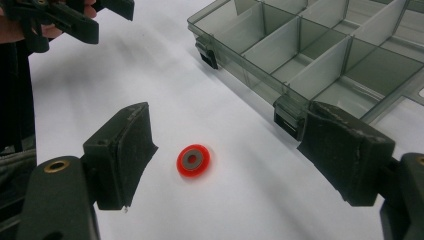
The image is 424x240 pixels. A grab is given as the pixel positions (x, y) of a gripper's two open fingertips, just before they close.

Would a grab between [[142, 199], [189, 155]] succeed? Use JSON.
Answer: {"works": false, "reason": "finger_hits_object"}

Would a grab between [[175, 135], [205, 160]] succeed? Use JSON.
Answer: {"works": false, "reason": "finger_hits_object"}

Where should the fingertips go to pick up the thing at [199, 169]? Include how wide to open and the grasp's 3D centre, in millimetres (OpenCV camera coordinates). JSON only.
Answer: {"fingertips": [[171, 183], [217, 141]], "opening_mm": 51, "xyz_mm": [-14, 35, 180]}

